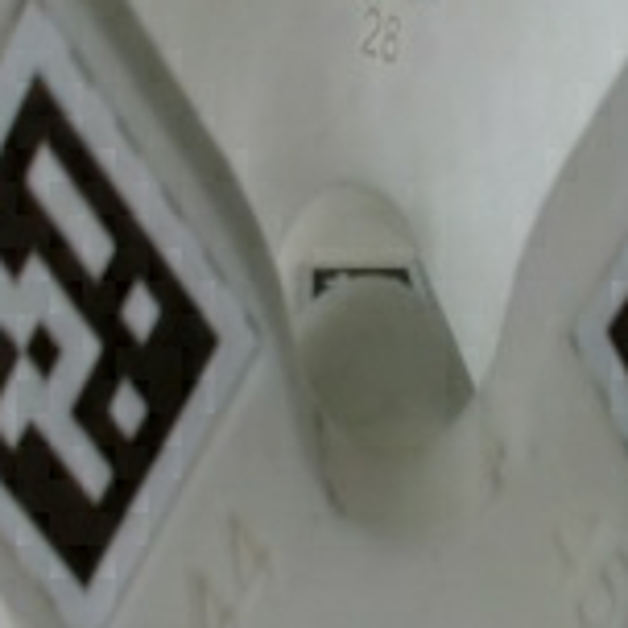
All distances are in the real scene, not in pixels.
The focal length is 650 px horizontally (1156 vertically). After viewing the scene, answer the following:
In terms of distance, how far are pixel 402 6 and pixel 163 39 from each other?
5.8 cm

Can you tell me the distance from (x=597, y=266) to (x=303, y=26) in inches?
4.40

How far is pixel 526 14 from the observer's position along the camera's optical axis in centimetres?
16.0

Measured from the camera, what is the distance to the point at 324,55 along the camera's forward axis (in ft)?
0.53

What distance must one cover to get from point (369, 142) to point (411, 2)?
2.2 centimetres

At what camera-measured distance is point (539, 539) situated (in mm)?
65

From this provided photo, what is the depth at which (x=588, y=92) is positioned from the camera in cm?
16.4

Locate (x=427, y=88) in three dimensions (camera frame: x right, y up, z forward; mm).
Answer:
(29, 32, 163)

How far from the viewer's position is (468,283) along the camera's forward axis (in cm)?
17.1

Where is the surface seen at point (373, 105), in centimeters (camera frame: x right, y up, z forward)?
(1.5, 2.9, 16.3)

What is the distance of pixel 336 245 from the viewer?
0.15 metres

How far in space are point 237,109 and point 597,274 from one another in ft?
0.38

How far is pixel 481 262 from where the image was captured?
17.0 centimetres

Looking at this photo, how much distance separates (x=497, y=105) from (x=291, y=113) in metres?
0.05

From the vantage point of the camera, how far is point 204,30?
0.16 metres

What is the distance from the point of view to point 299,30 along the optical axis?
160mm

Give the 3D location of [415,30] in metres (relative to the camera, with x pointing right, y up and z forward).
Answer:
(0.025, 0.039, 0.161)

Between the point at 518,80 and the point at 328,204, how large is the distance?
0.05m
